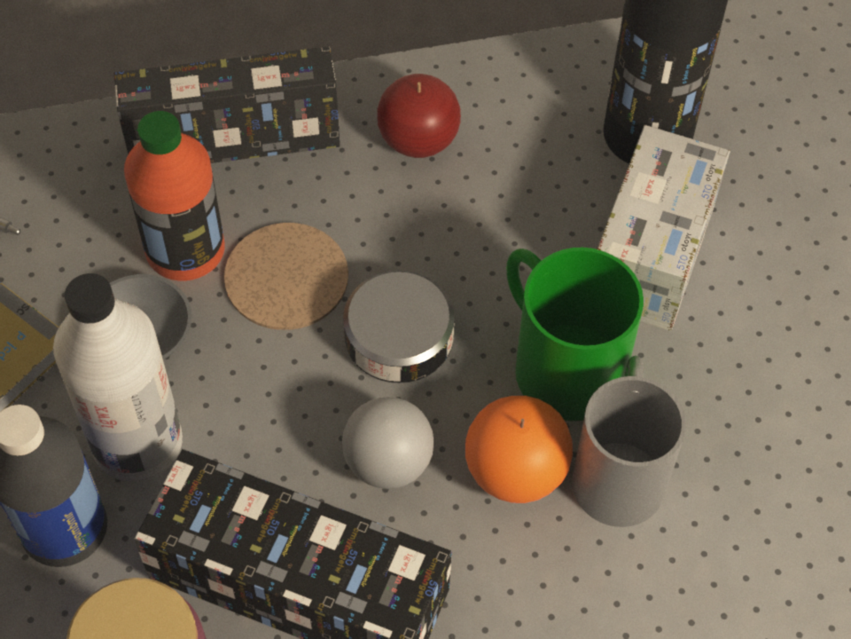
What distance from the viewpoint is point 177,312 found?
1.24m

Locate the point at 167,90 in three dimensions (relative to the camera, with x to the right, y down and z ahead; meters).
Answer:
(-0.204, -0.181, 1.258)

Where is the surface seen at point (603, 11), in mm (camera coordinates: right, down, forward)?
(220, -379, 1965)

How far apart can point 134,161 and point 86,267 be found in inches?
5.40

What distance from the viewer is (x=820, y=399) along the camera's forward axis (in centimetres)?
121.8

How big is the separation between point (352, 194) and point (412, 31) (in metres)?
0.66

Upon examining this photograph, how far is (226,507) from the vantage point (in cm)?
108.9

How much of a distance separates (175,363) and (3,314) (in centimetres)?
13.7

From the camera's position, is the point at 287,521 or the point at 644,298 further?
the point at 644,298

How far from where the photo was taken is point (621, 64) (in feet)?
4.10

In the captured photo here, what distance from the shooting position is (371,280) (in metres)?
1.23

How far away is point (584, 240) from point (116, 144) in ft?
1.31

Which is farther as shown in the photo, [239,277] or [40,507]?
[239,277]

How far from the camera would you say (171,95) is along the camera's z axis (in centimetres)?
125.5

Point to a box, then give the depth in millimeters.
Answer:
[289,557], 1070 millimeters

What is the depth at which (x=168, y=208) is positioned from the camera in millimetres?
1180

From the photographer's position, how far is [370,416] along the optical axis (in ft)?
3.73

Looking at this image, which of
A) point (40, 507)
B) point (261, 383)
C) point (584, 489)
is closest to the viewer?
point (40, 507)
